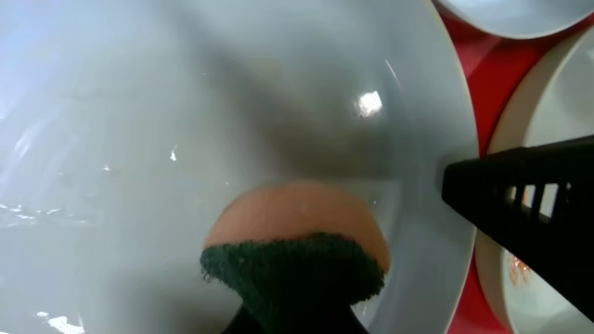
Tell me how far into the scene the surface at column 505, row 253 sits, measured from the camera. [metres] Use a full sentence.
The distance between the camera and the surface at column 505, row 253 comes out to 0.135 metres.
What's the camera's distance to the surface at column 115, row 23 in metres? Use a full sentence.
The distance between the camera and the surface at column 115, row 23 comes out to 0.074 metres.
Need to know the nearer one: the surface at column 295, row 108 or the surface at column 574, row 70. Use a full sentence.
Of the surface at column 295, row 108 and the surface at column 574, row 70, the lower depth value goes to the surface at column 295, row 108.
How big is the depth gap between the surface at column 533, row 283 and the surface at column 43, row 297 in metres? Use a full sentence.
The range offset of the surface at column 533, row 283 beyond the surface at column 43, row 297 is 0.094 metres.
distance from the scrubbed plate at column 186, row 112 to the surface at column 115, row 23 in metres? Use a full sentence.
Measured point to point, the scrubbed plate at column 186, row 112 and the surface at column 115, row 23 are 0.027 metres apart.
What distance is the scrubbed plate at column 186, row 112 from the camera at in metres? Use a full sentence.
The scrubbed plate at column 186, row 112 lies at roughly 0.085 metres from the camera.
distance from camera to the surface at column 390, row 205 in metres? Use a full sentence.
The image puts the surface at column 390, row 205 at a depth of 0.114 metres.
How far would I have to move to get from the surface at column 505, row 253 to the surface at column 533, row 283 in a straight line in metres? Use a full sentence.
The distance from the surface at column 505, row 253 to the surface at column 533, row 283 is 0.056 metres.
